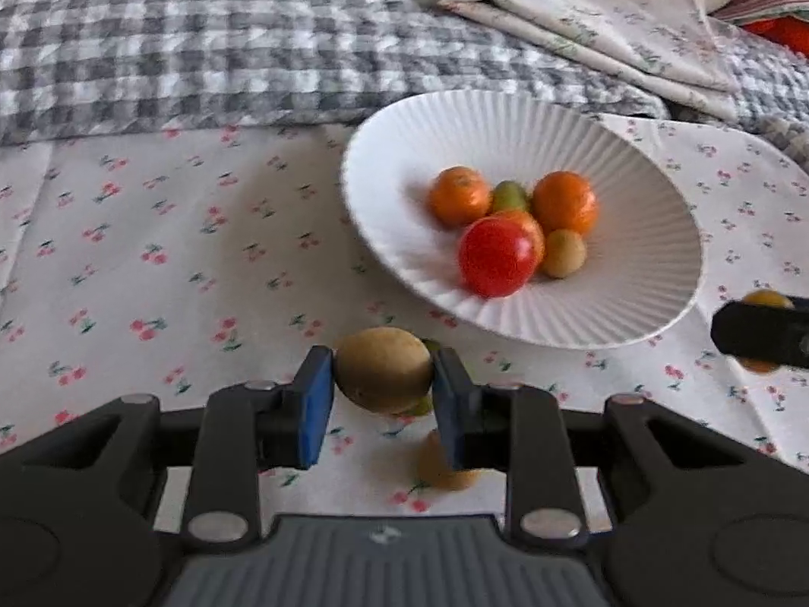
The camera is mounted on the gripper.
Operator: With only the camera's flash lighting them and equally reflective surfaces, which should I tell someone will look brighter, the red tomato near (496,257) or the brown kiwi?
Robot: the brown kiwi
Operator: Would `dist(the red tomato near (496,257)) < dist(the brown kiwi)` evaluate to true, with dist measured from the camera?
Robot: no
